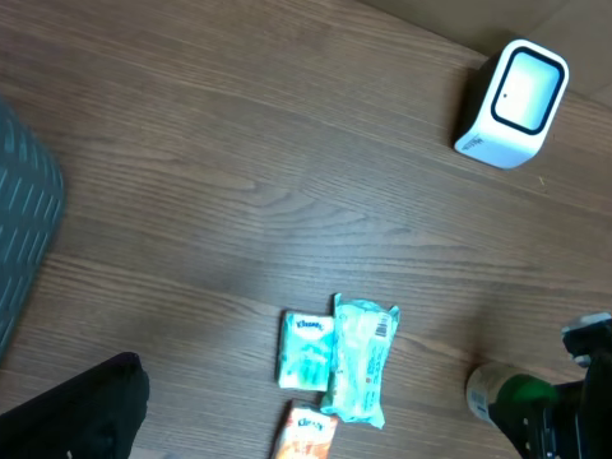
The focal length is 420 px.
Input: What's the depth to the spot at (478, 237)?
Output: 495 millimetres.
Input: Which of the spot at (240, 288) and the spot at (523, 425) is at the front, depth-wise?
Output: The spot at (523, 425).
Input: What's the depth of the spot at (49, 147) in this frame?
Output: 429 millimetres.
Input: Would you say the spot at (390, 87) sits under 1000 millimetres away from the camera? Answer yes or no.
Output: Yes.
